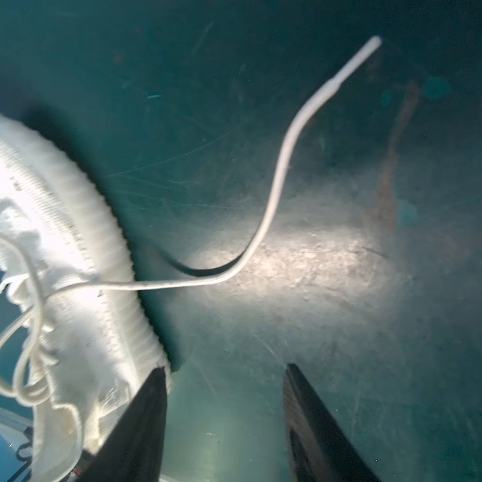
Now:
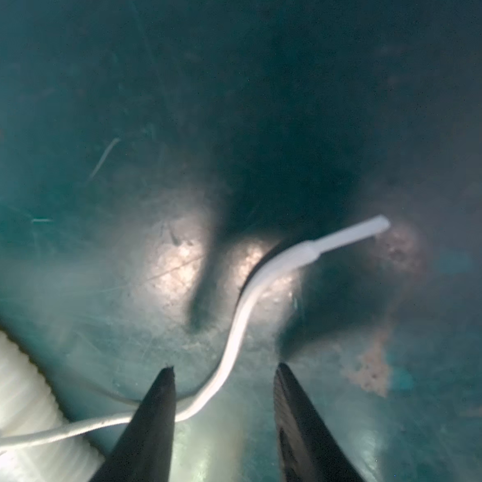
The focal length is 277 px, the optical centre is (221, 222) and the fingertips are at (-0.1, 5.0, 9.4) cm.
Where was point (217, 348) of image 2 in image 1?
[263, 199]
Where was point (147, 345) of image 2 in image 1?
[211, 205]
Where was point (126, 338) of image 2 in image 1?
[196, 200]
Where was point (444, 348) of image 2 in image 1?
[437, 173]
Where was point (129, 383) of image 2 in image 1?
[192, 250]
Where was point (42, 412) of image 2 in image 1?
[127, 275]
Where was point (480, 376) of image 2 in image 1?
[470, 199]
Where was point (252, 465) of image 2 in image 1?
[285, 339]
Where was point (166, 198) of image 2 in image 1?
[238, 65]
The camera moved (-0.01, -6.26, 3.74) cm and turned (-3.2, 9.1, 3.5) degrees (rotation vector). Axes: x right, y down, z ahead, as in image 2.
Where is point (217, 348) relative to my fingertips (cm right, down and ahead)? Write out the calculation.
In image 1: (263, 199)
Lens distortion: small
Corrected for the turn = (263, 199) rotated by (3.2, -9.1, -3.5) degrees = (217, 182)
Shift in y = 182 - 348 = -166 px
Pixels from centre = 182 - 222 = -40 px
Depth = (focal length * move down - pixels from centre * move ahead) / shift = (277 * (-6.26) - (-40) * 3.74) / (-166) = (-1734.02 - (-149.6)) / (-166) = -1584.42 / (-166) = 9.5 cm
Right of the camera ~ -0.1 cm
Down from the camera ~ 4.1 cm
Offset = (right, down, depth) - fingertips = (-0.1, 4.1, 9.5) - (-0.1, 5.0, 9.4) = (0.0, -0.9, 0.1) cm
Between the fingers? maybe
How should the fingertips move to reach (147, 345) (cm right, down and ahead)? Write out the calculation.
In image 1: (211, 205)
Lens distortion: small
Corrected for the turn = (211, 205) rotated by (3.2, -9.1, -3.5) degrees = (165, 191)
Shift in y = 191 - 345 = -154 px
Pixels from centre = 191 - 222 = -31 px
Depth = (focal length * move down - pixels from centre * move ahead) / shift = (277 * (-6.26) - (-31) * 3.74) / (-154) = (-1734.02 - (-115.94)) / (-154) = -1618.08 / (-154) = 10.5 cm
Right of the camera ~ -2.8 cm
Down from the camera ~ 4.4 cm
Offset = (right, down, depth) - fingertips = (-2.8, 4.4, 10.5) - (-0.1, 5.0, 9.4) = (-2.7, -0.6, 1.1) cm
Between the fingers? maybe
